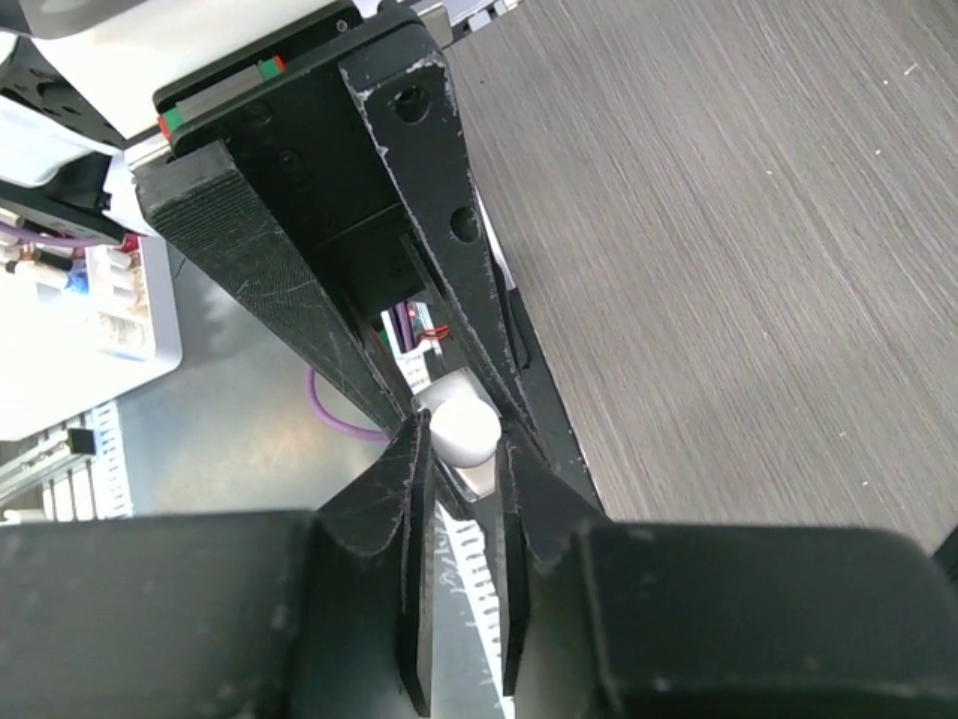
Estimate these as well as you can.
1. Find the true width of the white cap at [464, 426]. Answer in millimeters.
Probably around 15 mm.
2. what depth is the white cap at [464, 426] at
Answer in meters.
It's roughly 0.130 m from the lens.
